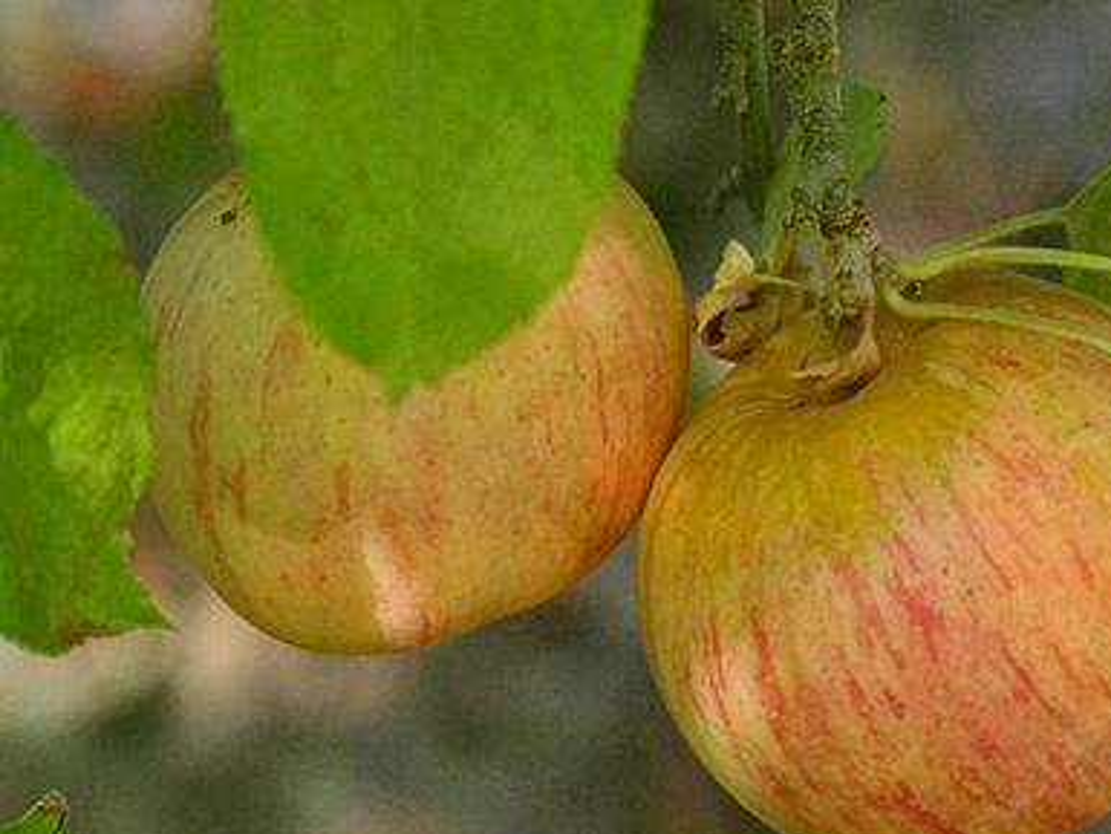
the leaf stem @ (994, 232) actual length: 2.0 cm
the leaf stem @ (994, 232) breadth: 0.2 cm
the leaf stem @ (994, 232) camera range: 43.6 cm
